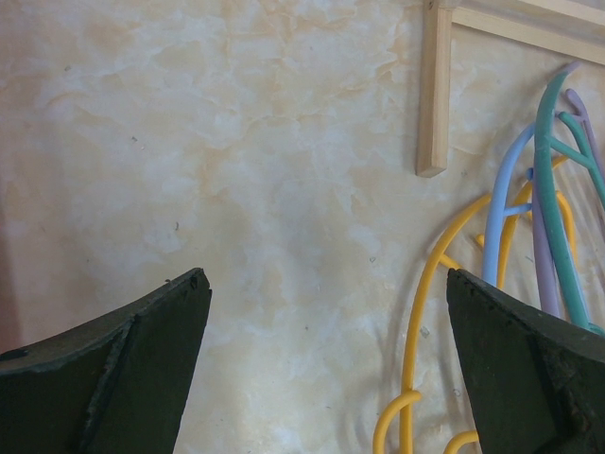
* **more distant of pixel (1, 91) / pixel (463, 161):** pixel (463, 161)
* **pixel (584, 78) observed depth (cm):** 34.2
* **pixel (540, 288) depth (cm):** 26.1
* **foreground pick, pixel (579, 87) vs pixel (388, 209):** pixel (388, 209)
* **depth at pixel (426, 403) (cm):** 26.9
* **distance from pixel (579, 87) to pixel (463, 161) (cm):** 14.3
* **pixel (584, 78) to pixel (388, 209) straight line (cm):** 22.9
